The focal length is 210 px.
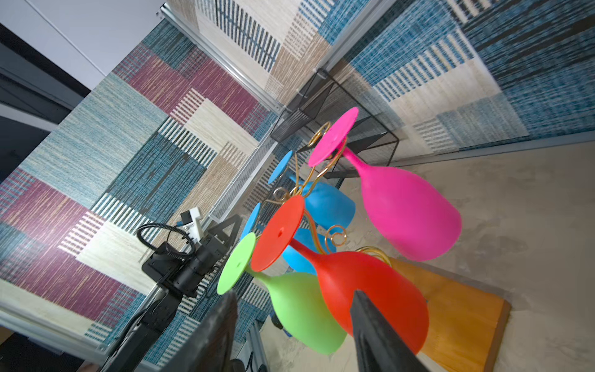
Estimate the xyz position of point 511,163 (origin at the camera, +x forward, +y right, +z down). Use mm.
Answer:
(406, 424, -38)

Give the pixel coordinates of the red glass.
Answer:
(370, 283)

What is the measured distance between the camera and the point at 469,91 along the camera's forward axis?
1.405 feet

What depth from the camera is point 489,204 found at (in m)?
0.397

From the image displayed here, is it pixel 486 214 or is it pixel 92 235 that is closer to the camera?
pixel 486 214

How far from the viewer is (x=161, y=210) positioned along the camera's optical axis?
77.4 centimetres

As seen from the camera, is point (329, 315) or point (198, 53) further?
point (198, 53)

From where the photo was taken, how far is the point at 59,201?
2.206 feet

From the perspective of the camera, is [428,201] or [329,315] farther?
[329,315]

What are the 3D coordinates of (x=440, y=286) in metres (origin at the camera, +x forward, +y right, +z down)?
(0.365, 0.256, 0.167)

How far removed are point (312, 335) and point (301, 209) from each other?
0.176 metres

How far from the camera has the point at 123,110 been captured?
28.92 inches

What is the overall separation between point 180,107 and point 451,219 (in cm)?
88.8

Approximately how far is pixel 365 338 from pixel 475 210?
46.6 cm

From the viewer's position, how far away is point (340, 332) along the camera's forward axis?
0.275 meters

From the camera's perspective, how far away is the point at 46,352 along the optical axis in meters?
0.697

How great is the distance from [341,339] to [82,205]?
2.887ft

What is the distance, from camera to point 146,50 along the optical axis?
0.762 meters
